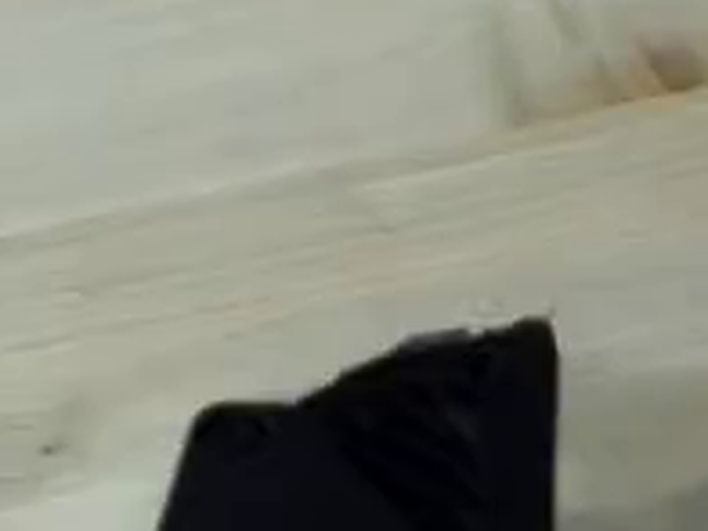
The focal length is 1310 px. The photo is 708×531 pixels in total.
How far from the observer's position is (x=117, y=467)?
462 mm

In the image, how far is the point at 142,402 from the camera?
1.522 ft

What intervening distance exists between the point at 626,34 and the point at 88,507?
9.75 inches

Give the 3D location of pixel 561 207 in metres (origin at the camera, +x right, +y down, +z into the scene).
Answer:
(0.073, -0.020, 0.457)

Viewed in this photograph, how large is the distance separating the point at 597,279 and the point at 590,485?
71 millimetres

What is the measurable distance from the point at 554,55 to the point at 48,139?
0.588 ft

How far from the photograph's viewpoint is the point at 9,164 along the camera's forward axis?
481 millimetres

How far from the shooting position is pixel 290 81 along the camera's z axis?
0.475m

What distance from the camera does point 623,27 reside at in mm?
464

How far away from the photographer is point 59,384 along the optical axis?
468 mm

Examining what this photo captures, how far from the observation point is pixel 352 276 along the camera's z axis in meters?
0.462

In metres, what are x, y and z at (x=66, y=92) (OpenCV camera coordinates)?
(-0.098, -0.061, 0.483)

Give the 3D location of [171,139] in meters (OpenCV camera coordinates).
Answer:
(-0.062, -0.044, 0.476)

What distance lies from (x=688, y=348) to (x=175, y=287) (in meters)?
0.179

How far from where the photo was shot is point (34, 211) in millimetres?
478

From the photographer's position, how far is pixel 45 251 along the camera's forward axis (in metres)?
0.475
